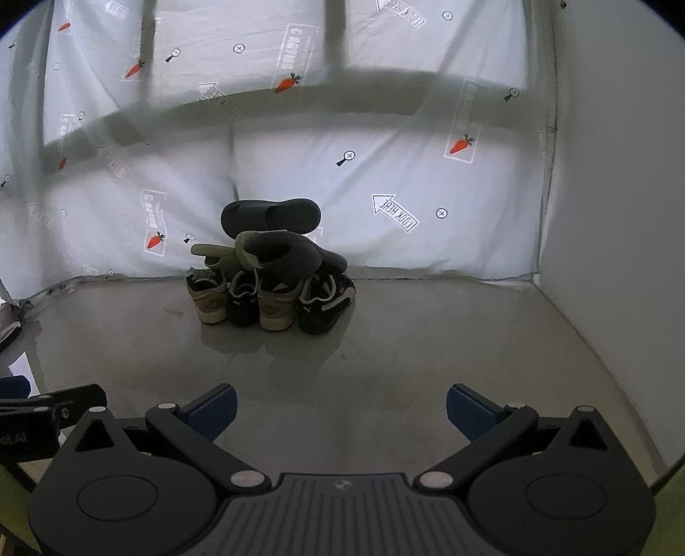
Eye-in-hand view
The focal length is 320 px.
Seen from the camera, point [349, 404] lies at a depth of 0.476 m.
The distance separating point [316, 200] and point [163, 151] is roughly 0.458 m.
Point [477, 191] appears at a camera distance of 0.753 m.
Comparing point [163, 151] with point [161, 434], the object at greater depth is point [163, 151].
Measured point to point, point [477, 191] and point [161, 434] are 0.862 m apart.
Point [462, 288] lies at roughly 0.816 m from the camera.
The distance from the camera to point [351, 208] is 0.798 m.
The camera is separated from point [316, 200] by 0.791 m.
